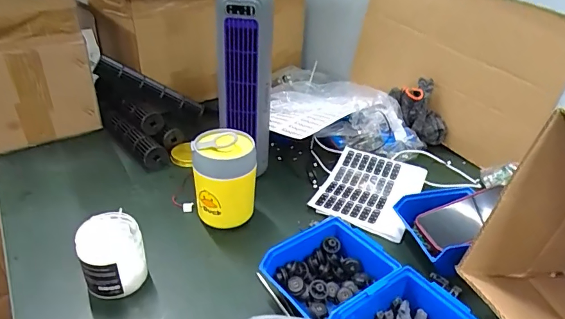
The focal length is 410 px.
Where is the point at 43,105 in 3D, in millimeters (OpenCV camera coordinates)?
(-468, -105, 798)

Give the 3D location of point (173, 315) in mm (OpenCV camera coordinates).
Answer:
(-133, 191, 500)

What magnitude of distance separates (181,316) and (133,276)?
0.079 meters

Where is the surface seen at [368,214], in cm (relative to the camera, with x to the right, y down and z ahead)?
(14.3, 9.1, 67.6)

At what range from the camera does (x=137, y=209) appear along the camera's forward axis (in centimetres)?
68.8

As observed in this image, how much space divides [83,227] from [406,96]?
2.140ft

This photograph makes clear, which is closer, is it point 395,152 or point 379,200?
point 379,200

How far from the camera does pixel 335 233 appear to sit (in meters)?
0.565

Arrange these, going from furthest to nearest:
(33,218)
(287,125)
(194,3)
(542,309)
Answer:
(194,3) → (287,125) → (33,218) → (542,309)

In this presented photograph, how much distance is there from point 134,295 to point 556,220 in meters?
0.528

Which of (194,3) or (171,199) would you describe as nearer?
(171,199)

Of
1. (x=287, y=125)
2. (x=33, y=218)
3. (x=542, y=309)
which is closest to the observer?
(x=542, y=309)

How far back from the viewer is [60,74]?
2.557 feet

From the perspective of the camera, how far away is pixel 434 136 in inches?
33.83

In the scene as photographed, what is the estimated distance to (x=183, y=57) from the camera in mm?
1167

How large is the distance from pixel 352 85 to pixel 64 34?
653 mm

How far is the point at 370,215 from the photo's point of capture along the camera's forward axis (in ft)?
2.188

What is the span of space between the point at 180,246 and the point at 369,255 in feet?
0.915

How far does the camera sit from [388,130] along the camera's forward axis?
80.9 centimetres

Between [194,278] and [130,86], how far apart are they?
1.597 ft

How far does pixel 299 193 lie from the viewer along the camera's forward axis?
28.82 inches

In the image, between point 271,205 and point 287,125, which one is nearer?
point 271,205

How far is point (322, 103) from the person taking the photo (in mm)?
877
